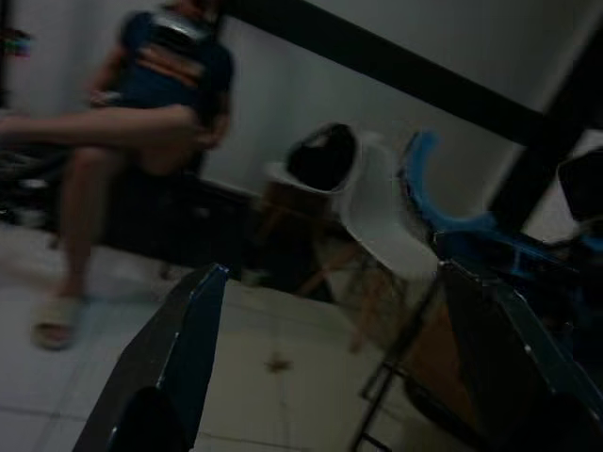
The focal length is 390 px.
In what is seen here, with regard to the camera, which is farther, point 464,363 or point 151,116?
point 151,116

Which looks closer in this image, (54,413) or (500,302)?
(500,302)

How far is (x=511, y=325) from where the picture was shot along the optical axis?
0.076 m

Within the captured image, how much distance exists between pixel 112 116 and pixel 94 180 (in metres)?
0.171

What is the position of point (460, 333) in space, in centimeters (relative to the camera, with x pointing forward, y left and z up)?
(9.3, -3.7, -2.7)

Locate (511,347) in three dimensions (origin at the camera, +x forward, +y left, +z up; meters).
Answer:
(0.075, -0.040, -0.025)

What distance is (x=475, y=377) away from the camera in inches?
3.33

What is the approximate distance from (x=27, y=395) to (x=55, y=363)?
0.094 metres

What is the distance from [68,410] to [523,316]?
1.058m

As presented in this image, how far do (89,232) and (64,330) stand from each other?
0.264m

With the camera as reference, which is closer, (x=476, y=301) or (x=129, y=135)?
(x=476, y=301)

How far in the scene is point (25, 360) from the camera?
0.913 m

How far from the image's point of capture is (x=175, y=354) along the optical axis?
0.236 feet

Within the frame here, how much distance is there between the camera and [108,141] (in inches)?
38.01

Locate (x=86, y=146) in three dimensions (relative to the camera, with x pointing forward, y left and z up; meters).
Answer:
(0.960, 0.561, 0.195)

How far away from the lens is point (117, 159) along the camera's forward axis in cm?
101.5

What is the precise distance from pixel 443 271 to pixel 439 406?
0.822 meters

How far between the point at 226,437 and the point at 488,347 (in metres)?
1.008

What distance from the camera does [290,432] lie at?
1.009m

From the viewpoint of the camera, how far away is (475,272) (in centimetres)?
9.4

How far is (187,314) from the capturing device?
79 mm
